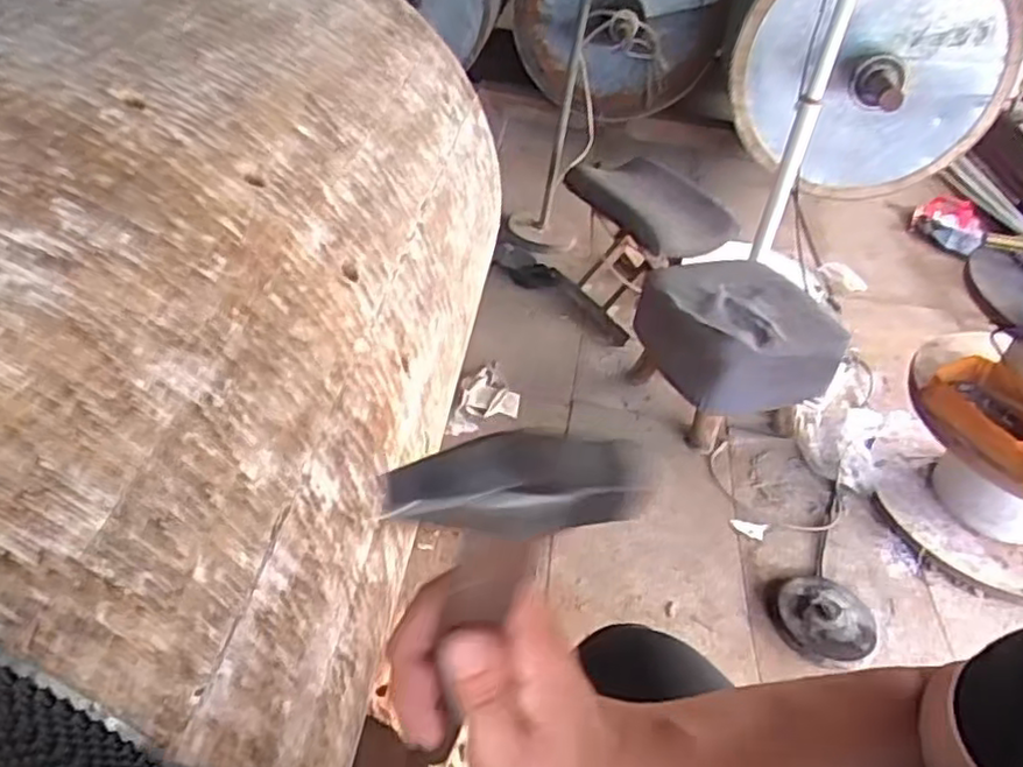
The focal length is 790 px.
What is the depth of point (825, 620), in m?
1.143
